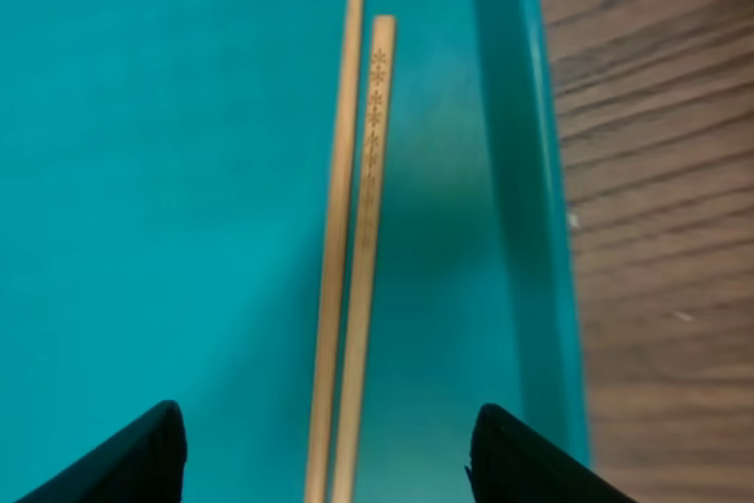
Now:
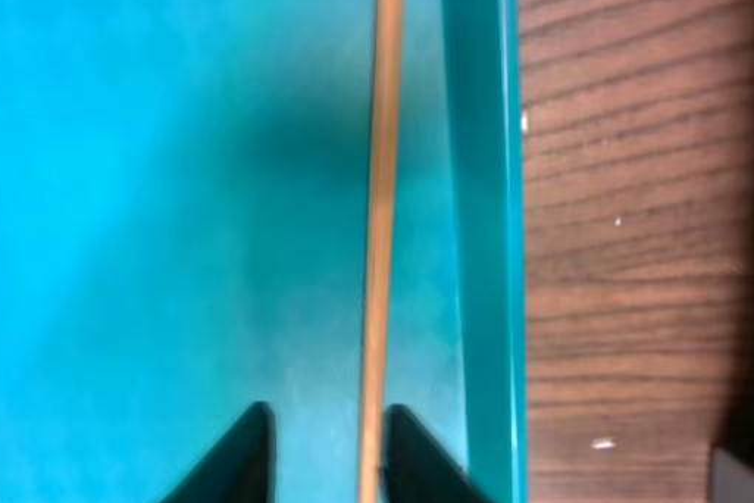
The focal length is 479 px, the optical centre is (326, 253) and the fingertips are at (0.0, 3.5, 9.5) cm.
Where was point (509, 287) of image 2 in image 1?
[566, 382]
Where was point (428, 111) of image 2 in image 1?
[479, 213]
